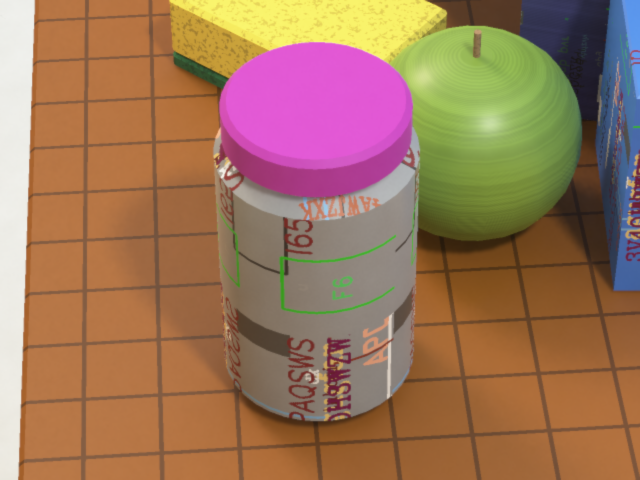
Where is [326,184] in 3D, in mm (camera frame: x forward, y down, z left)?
(649, -16, -2)

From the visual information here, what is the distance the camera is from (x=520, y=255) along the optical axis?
780mm

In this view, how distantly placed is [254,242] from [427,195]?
0.096 metres

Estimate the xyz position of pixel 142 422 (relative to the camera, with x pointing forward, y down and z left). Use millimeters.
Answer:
(726, 59, 58)

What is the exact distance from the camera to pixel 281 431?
72.2cm

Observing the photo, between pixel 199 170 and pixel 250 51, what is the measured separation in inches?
1.89

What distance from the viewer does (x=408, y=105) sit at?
663mm

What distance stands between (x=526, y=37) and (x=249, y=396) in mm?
180

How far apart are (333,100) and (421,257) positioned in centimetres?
12.9

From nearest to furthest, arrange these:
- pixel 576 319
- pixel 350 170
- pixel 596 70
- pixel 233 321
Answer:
pixel 350 170 < pixel 233 321 < pixel 576 319 < pixel 596 70

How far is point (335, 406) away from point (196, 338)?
6.4 centimetres

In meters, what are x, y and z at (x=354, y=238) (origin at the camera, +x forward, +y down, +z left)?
(0.664, 0.000, -0.010)

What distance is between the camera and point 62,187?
2.646 ft

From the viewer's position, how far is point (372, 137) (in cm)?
65.2

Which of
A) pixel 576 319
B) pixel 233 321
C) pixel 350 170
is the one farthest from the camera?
pixel 576 319

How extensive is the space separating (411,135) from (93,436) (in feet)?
0.483

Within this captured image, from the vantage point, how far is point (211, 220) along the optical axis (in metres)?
0.793

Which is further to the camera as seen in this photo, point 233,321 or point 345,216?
point 233,321

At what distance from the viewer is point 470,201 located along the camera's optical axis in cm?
74.5

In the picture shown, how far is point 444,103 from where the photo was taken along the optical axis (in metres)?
0.740

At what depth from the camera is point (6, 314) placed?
6.627ft

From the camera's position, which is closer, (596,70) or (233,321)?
(233,321)
